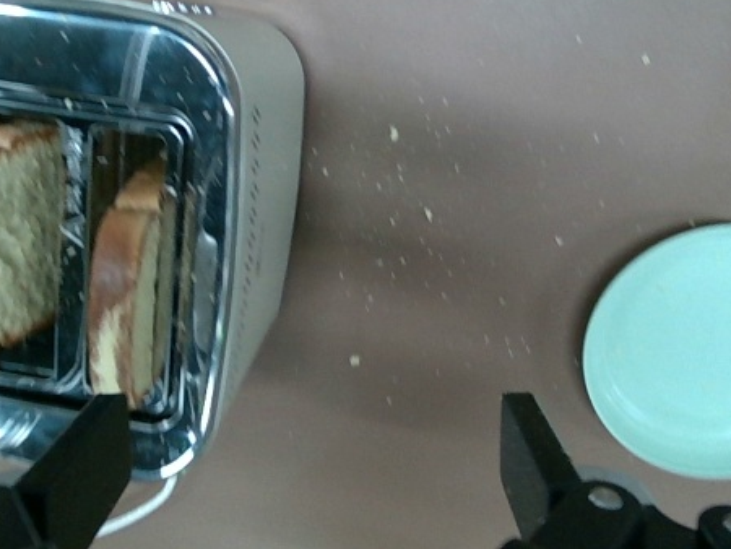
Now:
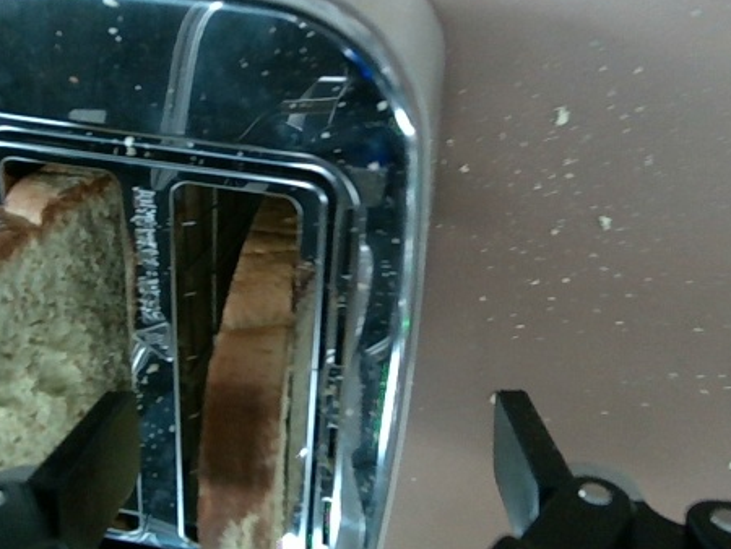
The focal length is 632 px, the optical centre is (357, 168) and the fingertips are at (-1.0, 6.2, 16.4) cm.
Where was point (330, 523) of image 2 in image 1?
[180, 379]
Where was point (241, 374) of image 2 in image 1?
[120, 226]
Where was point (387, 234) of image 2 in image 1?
[218, 160]
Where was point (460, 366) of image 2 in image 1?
[325, 333]
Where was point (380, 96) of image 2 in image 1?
[211, 75]
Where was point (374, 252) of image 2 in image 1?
[209, 171]
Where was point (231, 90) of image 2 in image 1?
[129, 71]
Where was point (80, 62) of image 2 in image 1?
[44, 53]
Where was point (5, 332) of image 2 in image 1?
out of view
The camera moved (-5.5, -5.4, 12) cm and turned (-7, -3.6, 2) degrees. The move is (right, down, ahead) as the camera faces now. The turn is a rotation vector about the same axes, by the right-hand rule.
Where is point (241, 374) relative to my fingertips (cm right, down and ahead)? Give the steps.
Same point in image 1: (120, 226)
Lens distortion: small
Corrected for the turn = (120, 226) rotated by (7, 3.6, -2) degrees = (166, 156)
Parallax in y = 156 - 374 = -218 px
Pixels from centre = 156 - 168 = -12 px
Depth = (focal length * move down - pixels from centre * move ahead) / parallax = (632 * (-5.4) - (-12) * 12) / (-218) = (-3412.8 - (-144)) / (-218) = -3268.8 / (-218) = 15.0 cm
Right of the camera = (x - centre x) * depth / focal length = (241 - 357) * 15.0 / 632 = -2.8 cm
Down from the camera = (y - centre y) * depth / focal length = (374 - 168) * 15.0 / 632 = 4.9 cm
From the fingertips = (right, down, depth) - fingertips = (-2.8, 4.9, 15.0) - (-1.0, 6.2, 16.4) = (-1.8, -1.3, -1.4) cm
Is that point where the fingertips would close? maybe
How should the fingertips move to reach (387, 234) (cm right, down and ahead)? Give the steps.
Same point in image 1: (218, 160)
Lens distortion: small
Corrected for the turn = (218, 160) rotated by (7, 3.6, -2) degrees = (257, 87)
Parallax in y = 87 - 234 = -147 px
Pixels from centre = 87 - 168 = -81 px
Depth = (focal length * move down - pixels from centre * move ahead) / parallax = (632 * (-5.4) - (-81) * 12) / (-147) = (-3412.8 - (-972)) / (-147) = -2440.8 / (-147) = 16.6 cm
Right of the camera = (x - centre x) * depth / focal length = (387 - 357) * 16.6 / 632 = 0.8 cm
Down from the camera = (y - centre y) * depth / focal length = (234 - 168) * 16.6 / 632 = 1.7 cm
From the fingertips = (right, down, depth) - fingertips = (0.8, 1.7, 16.6) - (-1.0, 6.2, 16.4) = (1.8, -4.5, 0.2) cm
Is that point where the fingertips would close? no
